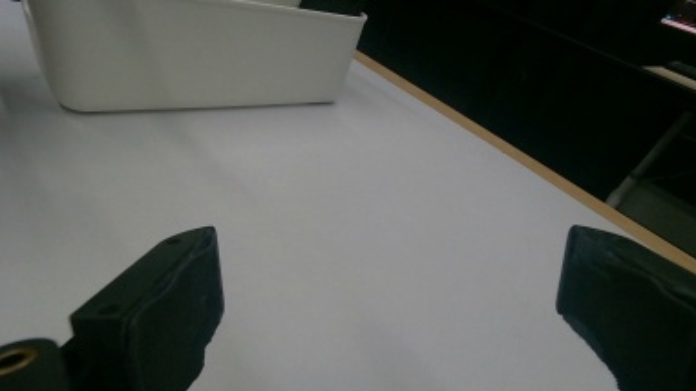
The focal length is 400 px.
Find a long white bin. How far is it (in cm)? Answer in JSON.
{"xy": [134, 53], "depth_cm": 28.5}
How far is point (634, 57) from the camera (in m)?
1.432
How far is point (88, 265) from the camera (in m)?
0.198
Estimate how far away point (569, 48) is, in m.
1.024
